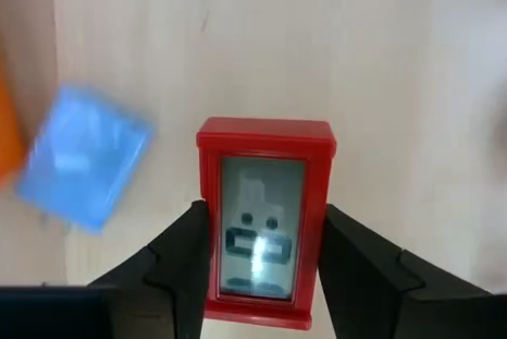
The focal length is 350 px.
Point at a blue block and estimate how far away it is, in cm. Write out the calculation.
Location: (93, 138)
Edges: (38, 136), (129, 181)
Size in pixels = √((129 - 38)² + (181 - 136)²) = 102 px
Real size ≈ 4.5 cm
Distance = focal length × real size / size in pixels = 350 × 4.5 / 102 = 15.4 cm
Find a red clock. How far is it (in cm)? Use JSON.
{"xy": [264, 157], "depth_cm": 9.1}
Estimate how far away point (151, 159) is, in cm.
18.8
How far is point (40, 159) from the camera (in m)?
0.159
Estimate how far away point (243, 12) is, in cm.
17.7
